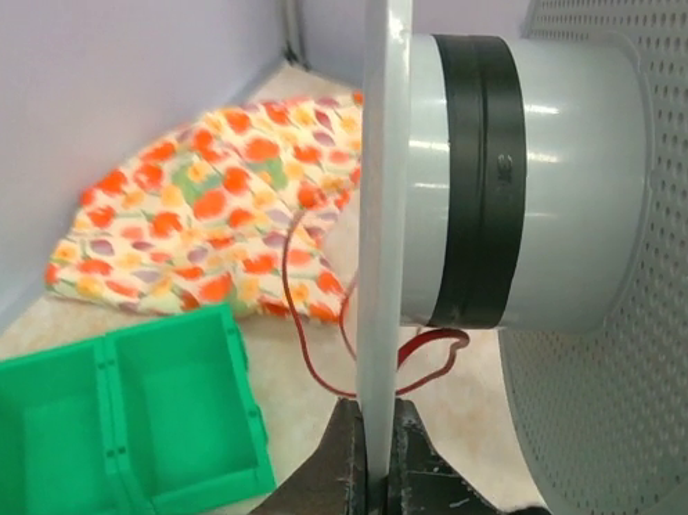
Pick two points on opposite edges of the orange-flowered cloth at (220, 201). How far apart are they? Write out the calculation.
Actual size ≈ 31.1 cm
Endpoints: (84, 195), (341, 207)
Size in pixels = √((341 - 84)² + (207 - 195)²) = 257 px
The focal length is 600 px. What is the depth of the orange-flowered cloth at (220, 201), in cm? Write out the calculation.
Distance from the camera = focal length × actual size / size in pixels = 600 × 31.1 / 257 = 72.6 cm
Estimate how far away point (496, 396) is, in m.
0.621
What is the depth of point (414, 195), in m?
0.131
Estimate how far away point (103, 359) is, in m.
0.551
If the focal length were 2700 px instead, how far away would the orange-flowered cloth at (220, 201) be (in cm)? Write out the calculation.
Distance from the camera = focal length × actual size / size in pixels = 2700 × 31.1 / 257 = 326.7 cm
